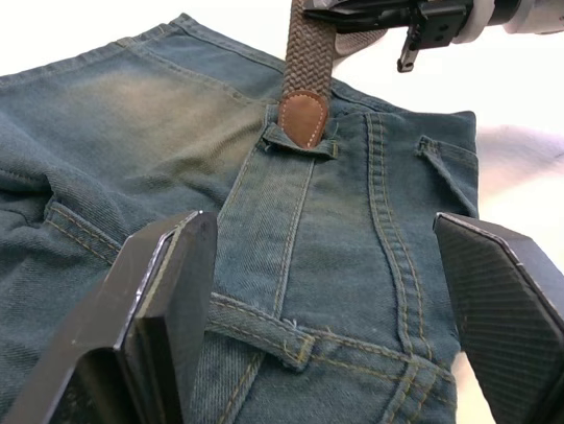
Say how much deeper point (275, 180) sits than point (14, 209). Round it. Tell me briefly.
Point (275, 180) sits 4 cm further back.
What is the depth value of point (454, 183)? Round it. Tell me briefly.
Roughly 26 cm.
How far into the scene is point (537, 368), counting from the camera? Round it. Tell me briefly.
6 cm.
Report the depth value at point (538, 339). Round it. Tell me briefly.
6 cm, roughly.
